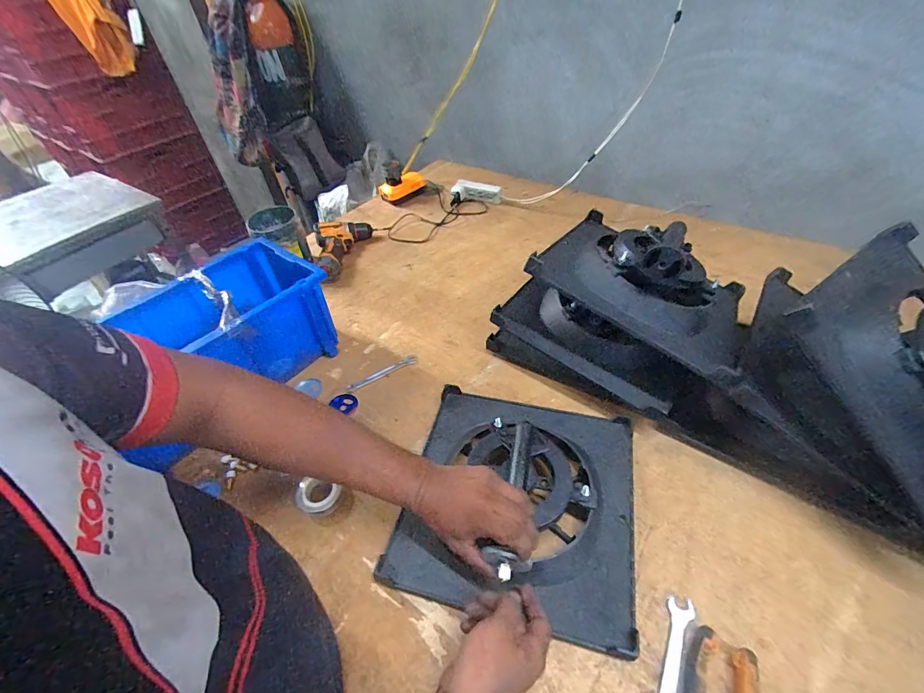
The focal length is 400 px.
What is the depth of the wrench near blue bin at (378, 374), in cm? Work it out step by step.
Endpoints: (346, 390), (416, 357)
Physical size ≈ 14.5 cm
Size in the image = √((416 − 346)² + (390 − 357)²) = 77 px
Depth = focal length × physical size ÷ size in the image = 400 × 14.5 ÷ 77 = 75.3 cm
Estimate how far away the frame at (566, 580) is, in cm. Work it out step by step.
Endpoints: (374, 568), (639, 650)
Physical size ≈ 36.2 cm
Size in the image = √((639 − 374)² + (650 − 568)²) = 277 px
Depth = focal length × physical size ÷ size in the image = 400 × 36.2 ÷ 277 = 52.3 cm
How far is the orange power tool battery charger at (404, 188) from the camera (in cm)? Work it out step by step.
Endpoints: (381, 198), (423, 177)
Physical size ≈ 14.6 cm
Size in the image = √((423 − 381)² + (198 − 177)²) = 47 px
Depth = focal length × physical size ÷ size in the image = 400 × 14.6 ÷ 47 = 124.3 cm
